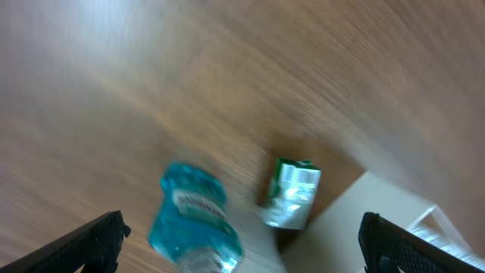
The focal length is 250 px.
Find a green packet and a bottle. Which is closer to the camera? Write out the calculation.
Green packet: pixel (295, 178), depth ≈ 29.9 cm
Bottle: pixel (192, 236), depth ≈ 17.4 cm
Compare the depths: 17.4 < 29.9
Closer to the camera: bottle
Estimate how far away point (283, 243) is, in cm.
35.8
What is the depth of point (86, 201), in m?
0.288
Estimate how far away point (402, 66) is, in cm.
32.7
